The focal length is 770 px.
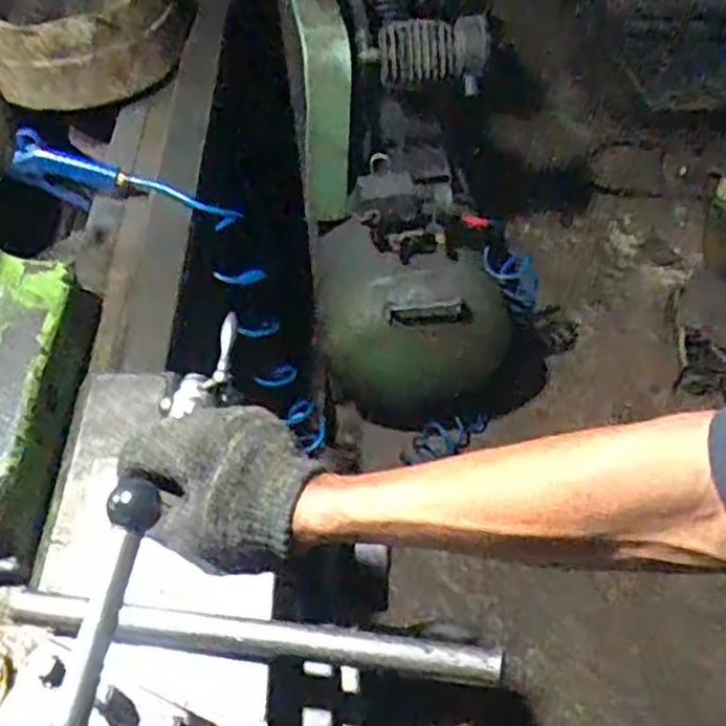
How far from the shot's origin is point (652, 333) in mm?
1895

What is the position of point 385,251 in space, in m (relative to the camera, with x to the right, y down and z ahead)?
(0.037, -0.189, 1.301)

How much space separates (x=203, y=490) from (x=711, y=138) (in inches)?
68.00

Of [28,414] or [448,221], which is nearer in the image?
[28,414]

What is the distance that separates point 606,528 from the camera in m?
0.374

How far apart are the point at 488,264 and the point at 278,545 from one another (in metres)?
0.967

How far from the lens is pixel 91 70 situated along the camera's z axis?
0.990m

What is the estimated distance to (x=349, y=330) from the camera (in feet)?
4.619

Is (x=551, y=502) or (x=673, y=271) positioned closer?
(x=551, y=502)

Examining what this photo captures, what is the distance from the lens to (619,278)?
1961mm

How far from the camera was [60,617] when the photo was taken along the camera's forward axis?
478 mm

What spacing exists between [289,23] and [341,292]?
455 mm

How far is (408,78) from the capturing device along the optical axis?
1.229 m

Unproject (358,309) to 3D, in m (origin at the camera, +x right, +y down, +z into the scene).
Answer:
(-0.008, -0.096, 1.375)

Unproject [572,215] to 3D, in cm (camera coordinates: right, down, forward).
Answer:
(55.8, -39.4, 205.6)

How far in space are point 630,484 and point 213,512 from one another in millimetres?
253

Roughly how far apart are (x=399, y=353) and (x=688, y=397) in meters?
0.664

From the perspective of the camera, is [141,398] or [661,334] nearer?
[141,398]

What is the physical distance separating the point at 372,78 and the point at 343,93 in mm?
76

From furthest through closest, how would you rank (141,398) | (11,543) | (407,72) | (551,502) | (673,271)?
(673,271) → (407,72) → (141,398) → (11,543) → (551,502)

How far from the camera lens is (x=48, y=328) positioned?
0.730m

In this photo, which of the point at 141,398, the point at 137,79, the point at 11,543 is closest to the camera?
the point at 11,543

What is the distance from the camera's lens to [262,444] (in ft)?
1.672
